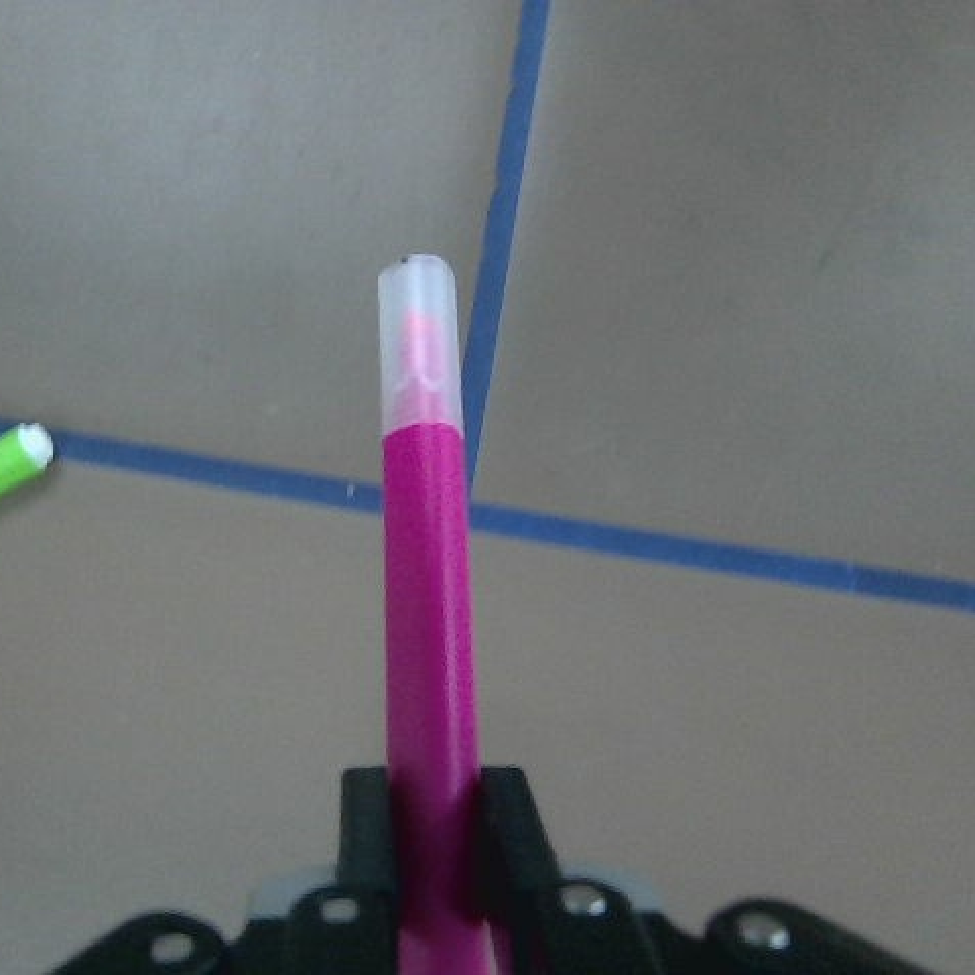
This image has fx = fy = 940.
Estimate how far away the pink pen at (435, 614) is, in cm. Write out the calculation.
Real span ≈ 1.4 cm
Edges: (387, 617), (470, 613)
Apparent span = √((470 - 387)² + (617 - 613)²) = 83 px
Distance from the camera = focal length · real span / apparent span = 940 · 1.4 / 83 = 15.9 cm
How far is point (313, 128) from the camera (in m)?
0.347
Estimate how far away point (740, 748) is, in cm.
32.3
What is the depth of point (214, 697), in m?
0.324
